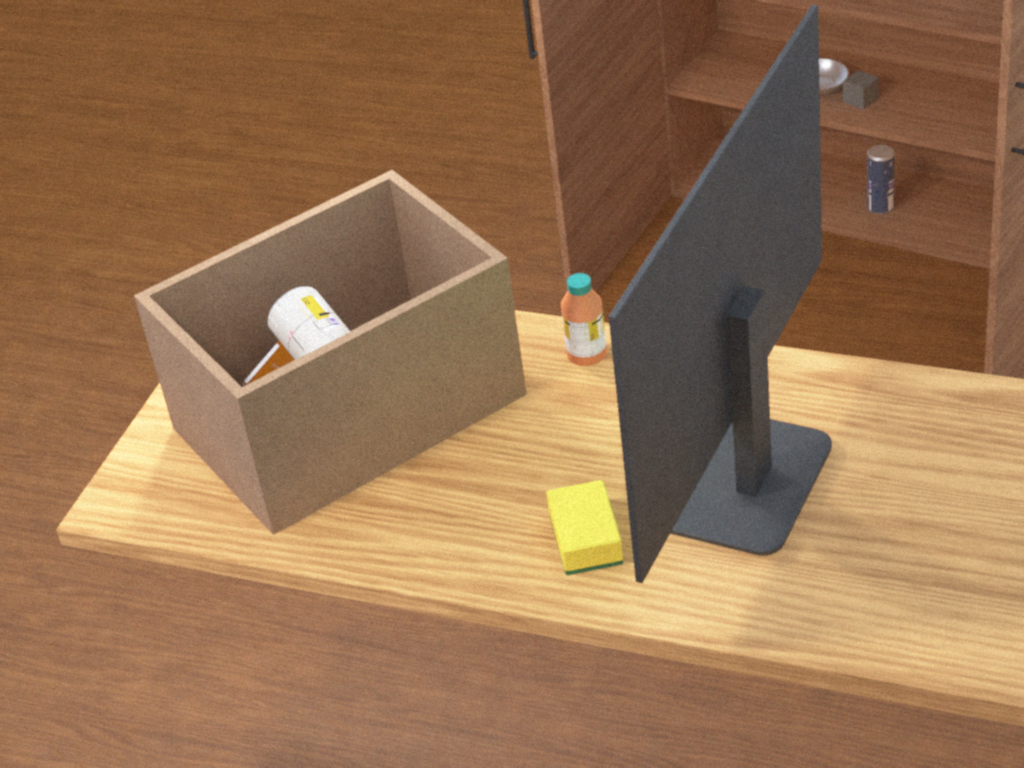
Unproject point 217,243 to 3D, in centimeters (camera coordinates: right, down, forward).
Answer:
(-61.0, -29.1, 421.7)

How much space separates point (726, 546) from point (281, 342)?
60.4cm

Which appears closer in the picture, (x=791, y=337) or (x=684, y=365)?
(x=684, y=365)

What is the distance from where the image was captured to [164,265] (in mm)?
4179

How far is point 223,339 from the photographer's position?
2592 mm

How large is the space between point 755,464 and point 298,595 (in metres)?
1.253

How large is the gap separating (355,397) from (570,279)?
1.107ft

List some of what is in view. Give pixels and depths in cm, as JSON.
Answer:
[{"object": "sponge", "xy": [584, 527], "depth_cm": 235.5}, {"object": "bottle", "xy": [583, 322], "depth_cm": 259.0}]

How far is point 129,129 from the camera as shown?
15.064 feet

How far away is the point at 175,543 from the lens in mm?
2470

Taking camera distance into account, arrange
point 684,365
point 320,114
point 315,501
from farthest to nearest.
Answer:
1. point 320,114
2. point 315,501
3. point 684,365

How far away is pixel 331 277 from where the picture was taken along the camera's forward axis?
2648 mm

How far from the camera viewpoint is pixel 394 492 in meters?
2.496

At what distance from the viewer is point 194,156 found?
447.7cm

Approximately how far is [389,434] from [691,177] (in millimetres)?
1832

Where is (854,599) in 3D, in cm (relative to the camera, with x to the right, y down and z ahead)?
(38.3, 24.1, 227.9)

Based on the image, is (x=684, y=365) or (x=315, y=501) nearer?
(x=684, y=365)

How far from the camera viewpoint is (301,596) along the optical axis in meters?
3.416
